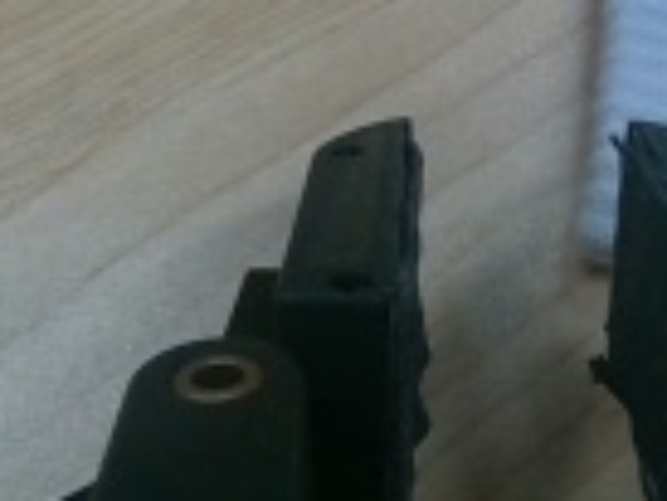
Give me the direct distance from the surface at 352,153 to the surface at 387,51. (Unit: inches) 1.6
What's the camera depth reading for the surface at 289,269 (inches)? 3.1
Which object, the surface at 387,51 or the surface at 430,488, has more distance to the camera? surface at 387,51
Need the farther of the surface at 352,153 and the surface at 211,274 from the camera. surface at 211,274
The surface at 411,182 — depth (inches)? 3.7
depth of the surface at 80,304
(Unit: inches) 4.9
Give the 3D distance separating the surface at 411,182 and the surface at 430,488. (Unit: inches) 1.5
